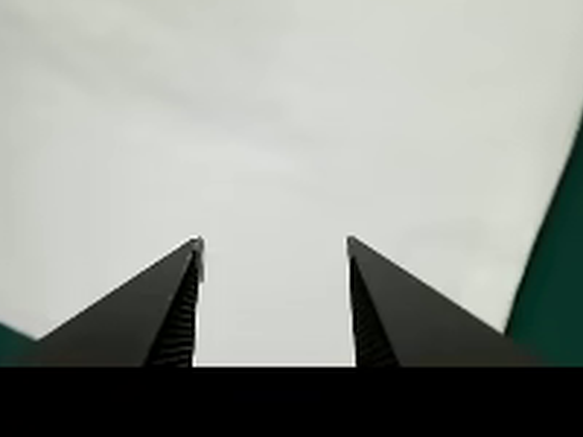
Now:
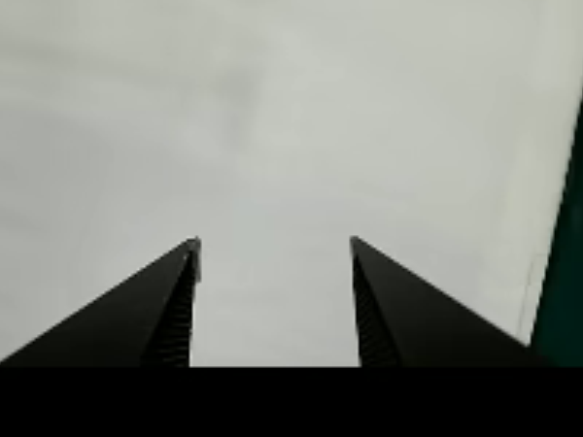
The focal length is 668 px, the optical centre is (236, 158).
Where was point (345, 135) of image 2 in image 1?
[280, 207]
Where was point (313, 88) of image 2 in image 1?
[247, 159]
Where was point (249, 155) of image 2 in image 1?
[183, 216]
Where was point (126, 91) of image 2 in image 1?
[52, 141]
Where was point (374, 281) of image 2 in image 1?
on the gripper
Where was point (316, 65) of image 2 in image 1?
[249, 137]
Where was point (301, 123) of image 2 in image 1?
[235, 192]
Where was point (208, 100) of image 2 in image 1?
[138, 159]
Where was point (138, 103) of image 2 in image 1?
[65, 154]
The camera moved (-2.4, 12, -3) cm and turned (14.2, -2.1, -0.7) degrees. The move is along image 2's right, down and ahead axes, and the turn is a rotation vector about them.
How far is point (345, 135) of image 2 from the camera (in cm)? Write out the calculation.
In image 1: (280, 207)
Lens distortion: small
Without the rotation = (280, 207) rotated by (-14.2, 2.1, 0.7) degrees = (306, 381)
Disparity in y = 381 − 135 = 246 px
Pixels from centre = 381 − 158 = 223 px
Depth = (focal length × move down − pixels from centre × move ahead) ÷ disparity = (668 × 12 − 223 × (-3)) ÷ 246 = (8016 − (-669)) ÷ 246 = 8685 ÷ 246 = 35.3 cm
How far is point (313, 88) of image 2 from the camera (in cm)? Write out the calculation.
In image 1: (247, 159)
Lens distortion: small
Without the rotation = (247, 159) rotated by (-14.2, 2.1, 0.7) degrees = (271, 329)
Disparity in y = 329 − 88 = 241 px
Pixels from centre = 329 − 158 = 171 px
Depth = (focal length × move down − pixels from centre × move ahead) ÷ disparity = (668 × 12 − 171 × (-3)) ÷ 241 = (8016 − (-513)) ÷ 241 = 8529 ÷ 241 = 35.4 cm
